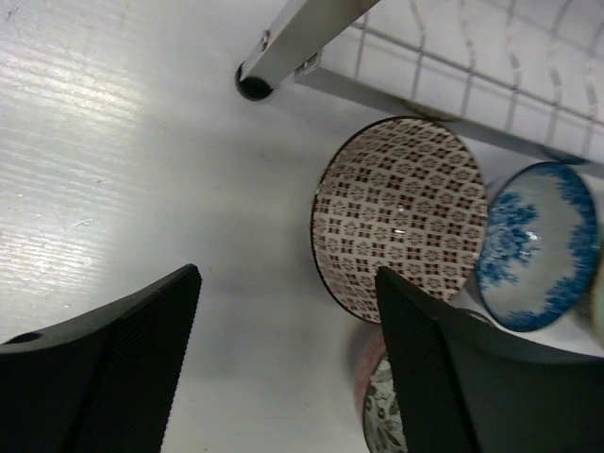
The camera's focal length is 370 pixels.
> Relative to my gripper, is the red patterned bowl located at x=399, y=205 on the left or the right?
Right.
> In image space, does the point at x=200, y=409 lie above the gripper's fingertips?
No.
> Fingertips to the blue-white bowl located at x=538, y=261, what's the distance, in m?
0.240 metres.
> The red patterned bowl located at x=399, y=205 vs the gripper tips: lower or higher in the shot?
Higher.
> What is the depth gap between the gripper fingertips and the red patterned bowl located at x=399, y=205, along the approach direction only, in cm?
9.3 centimetres.
